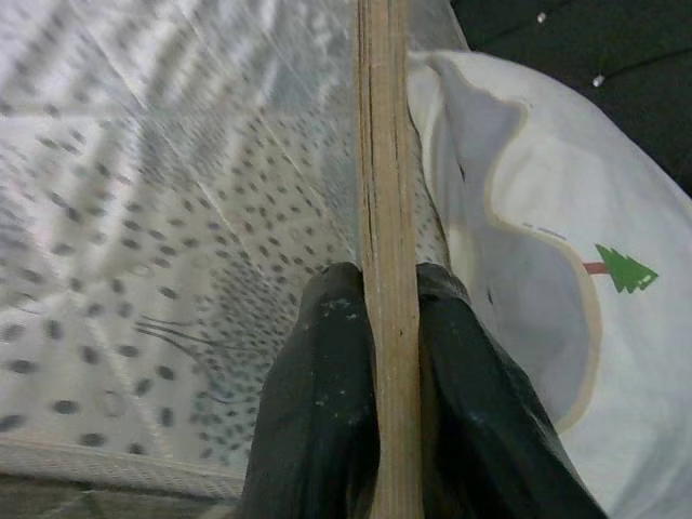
> From the camera's viewpoint, is point (652, 329) closer in than point (43, 496)?
no
> Who's farther from the camera here, point (229, 184) or point (193, 470)?
point (229, 184)
> At what distance from the camera does point (31, 228) appear?
about 7.9 inches
